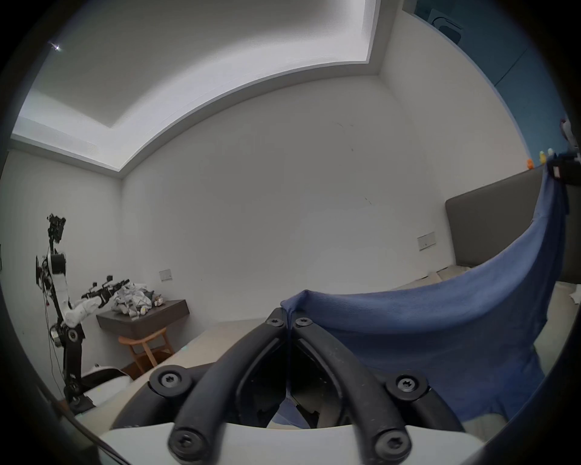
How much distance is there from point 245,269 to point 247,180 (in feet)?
2.126

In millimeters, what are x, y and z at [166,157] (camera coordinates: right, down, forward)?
(-1255, -768, 1339)

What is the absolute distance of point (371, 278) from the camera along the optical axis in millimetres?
1055

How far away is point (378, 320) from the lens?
12.7cm

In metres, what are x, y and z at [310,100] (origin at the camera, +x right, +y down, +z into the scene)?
(0.159, -1.107, 1.151)

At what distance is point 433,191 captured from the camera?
99.5 centimetres

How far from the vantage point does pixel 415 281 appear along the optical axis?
3.260ft

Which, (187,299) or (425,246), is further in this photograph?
(187,299)

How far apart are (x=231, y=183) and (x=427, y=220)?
1.487 meters

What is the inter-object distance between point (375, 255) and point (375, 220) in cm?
22.9

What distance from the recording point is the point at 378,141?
1068mm

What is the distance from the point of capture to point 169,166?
52.22 inches

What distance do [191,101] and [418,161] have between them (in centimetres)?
211.1

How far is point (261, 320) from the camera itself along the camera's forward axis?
1106 millimetres

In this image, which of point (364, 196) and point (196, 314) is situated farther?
point (196, 314)

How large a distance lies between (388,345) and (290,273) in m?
1.030

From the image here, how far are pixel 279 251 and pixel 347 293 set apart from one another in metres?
0.541

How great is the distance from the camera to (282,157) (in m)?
1.165

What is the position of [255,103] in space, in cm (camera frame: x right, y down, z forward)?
(-30.8, -113.8, 121.8)

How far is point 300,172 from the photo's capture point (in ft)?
3.754

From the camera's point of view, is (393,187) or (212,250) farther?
(212,250)
